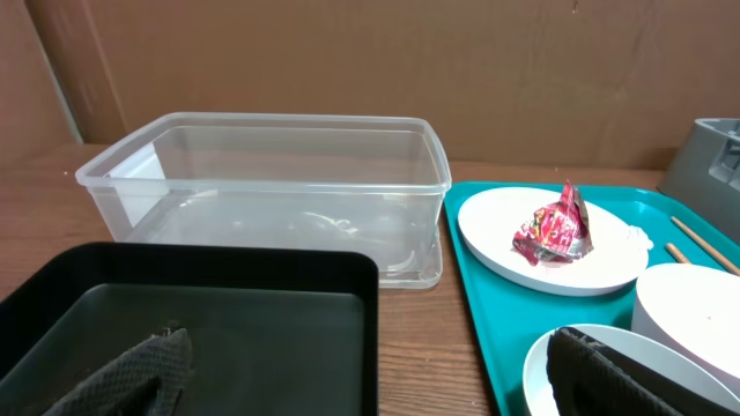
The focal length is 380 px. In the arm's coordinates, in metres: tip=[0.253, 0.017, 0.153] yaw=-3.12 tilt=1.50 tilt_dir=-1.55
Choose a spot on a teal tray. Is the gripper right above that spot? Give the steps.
Teal tray: at (517, 312)
Spot straight below the gripper: below the picture
Offset right in the picture: about 0.134 m
Offset up in the picture: about 0.169 m
Picture right, in the arm's axes = (cos(yaw), sin(yaw)) = (cos(-3.12), sin(-3.12)) = (-1.000, -0.022)
Picture up, in the arm's axes = (-sin(yaw), cos(yaw)) = (0.022, -1.000)
Move = offset right * picture right + offset up * picture up = 0.134 * (-1.000, -0.022) + 0.169 * (0.022, -1.000) = (-0.130, -0.172) m
Target = tip + move = (0.253, 0.017) + (-0.130, -0.172) = (0.123, -0.155) m
Length of the move = sqrt((-0.130)^2 + (-0.172)^2) = 0.216 m
Lined up (within 0.02 m)? 0.216 >= 0.02, so no
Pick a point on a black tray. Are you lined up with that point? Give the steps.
Black tray: at (273, 307)
Spot straight below the gripper: below the picture
Offset right in the picture: about -0.075 m
Offset up in the picture: about 0.168 m
Picture right, in the arm's axes = (cos(yaw), sin(yaw)) = (cos(-3.12), sin(-3.12)) = (-1.000, -0.022)
Picture up, in the arm's axes = (-sin(yaw), cos(yaw)) = (0.022, -1.000)
Move = offset right * picture right + offset up * picture up = -0.075 * (-1.000, -0.022) + 0.168 * (0.022, -1.000) = (0.079, -0.166) m
Target = tip + move = (0.253, 0.017) + (0.079, -0.166) = (0.332, -0.149) m
Length of the move = sqrt(0.079^2 + (-0.166)^2) = 0.184 m
Lined up (within 0.02 m)? 0.184 >= 0.02, so no
